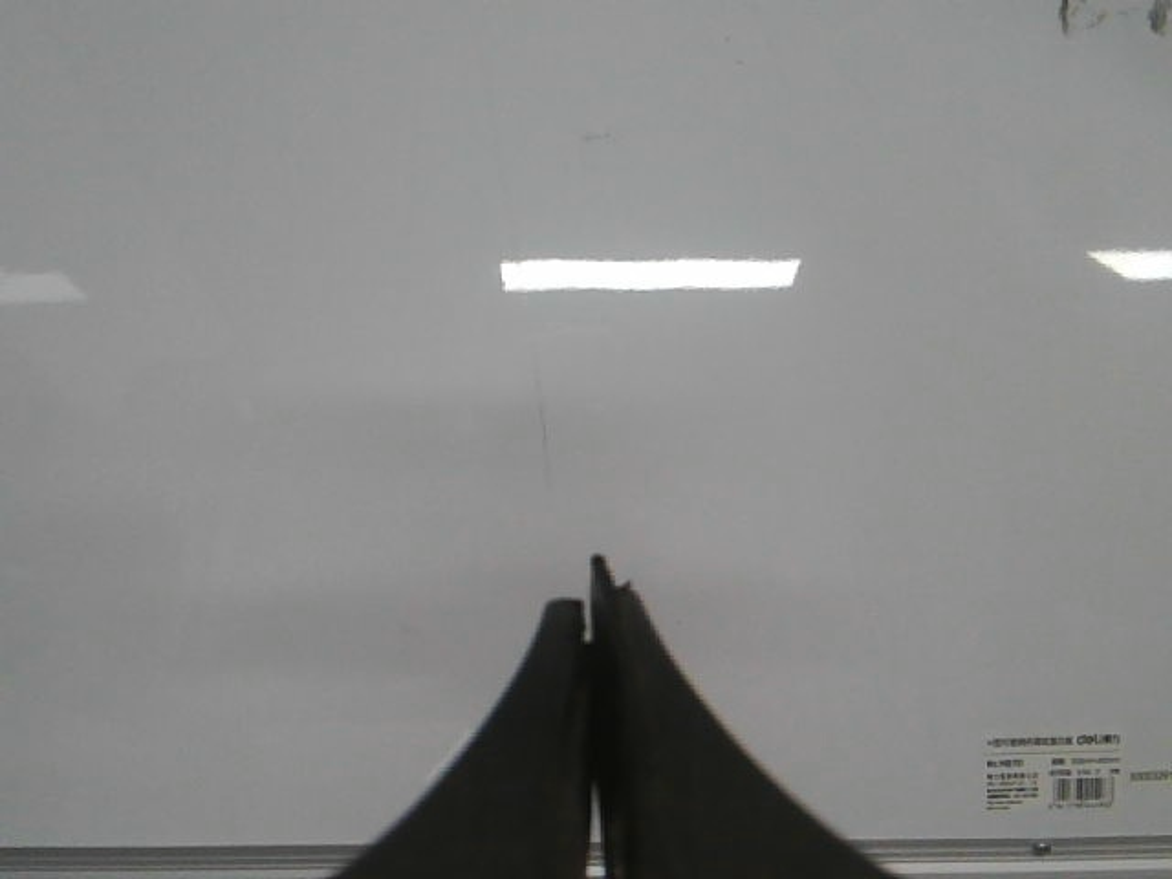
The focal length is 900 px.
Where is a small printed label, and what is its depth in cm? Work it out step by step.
Position in the image: (1031, 770)
Edge pixels: (986, 774), (1122, 770)
Size in the image = √((1122 − 986)² + (774 − 770)²) = 136 px
True size ≈ 4.9 cm
Depth = focal length × true size / size in the image = 900 × 4.9 / 136 = 32.4 cm
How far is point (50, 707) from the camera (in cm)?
32.6
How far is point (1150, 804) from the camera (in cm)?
33.1
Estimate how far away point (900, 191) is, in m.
0.306
